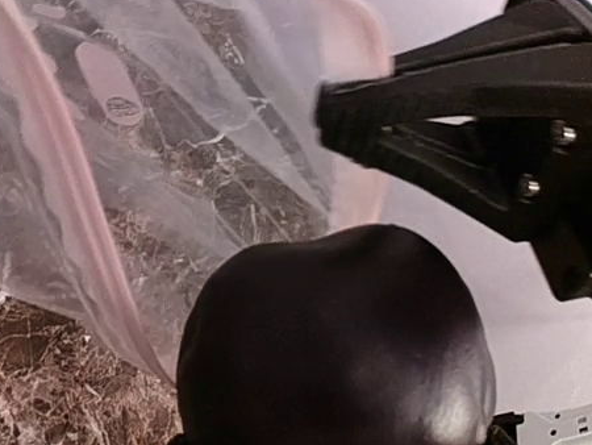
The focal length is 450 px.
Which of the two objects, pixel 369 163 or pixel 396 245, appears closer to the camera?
pixel 396 245

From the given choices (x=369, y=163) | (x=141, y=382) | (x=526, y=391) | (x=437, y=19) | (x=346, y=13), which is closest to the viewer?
(x=346, y=13)

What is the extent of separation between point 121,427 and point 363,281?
23.1 cm

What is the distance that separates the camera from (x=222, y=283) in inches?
3.39

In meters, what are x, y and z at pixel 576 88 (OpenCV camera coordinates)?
(0.067, -0.032, 0.091)

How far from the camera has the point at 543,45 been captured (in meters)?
0.10

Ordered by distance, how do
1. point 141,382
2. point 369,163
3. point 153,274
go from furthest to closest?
point 153,274 > point 141,382 > point 369,163

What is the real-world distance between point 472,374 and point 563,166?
0.07 metres

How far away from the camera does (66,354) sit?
232 mm

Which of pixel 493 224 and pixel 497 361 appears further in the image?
pixel 497 361

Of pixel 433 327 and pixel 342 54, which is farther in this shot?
pixel 342 54

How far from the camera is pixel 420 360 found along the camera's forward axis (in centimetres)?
7.0

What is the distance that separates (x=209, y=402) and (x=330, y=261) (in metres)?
0.03

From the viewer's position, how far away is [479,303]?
1.911ft

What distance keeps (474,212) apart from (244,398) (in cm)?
9.1

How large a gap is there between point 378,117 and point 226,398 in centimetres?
7.2

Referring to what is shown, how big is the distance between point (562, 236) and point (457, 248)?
0.47m

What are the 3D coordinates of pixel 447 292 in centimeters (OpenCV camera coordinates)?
(2.8, 1.3, 7.8)

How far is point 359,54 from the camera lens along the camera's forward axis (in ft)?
0.34

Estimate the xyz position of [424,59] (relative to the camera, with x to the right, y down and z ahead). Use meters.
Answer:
(0.032, -0.041, 0.105)

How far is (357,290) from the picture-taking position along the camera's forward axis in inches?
3.00

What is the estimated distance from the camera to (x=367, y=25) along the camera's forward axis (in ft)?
0.32

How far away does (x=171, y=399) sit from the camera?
0.913 feet
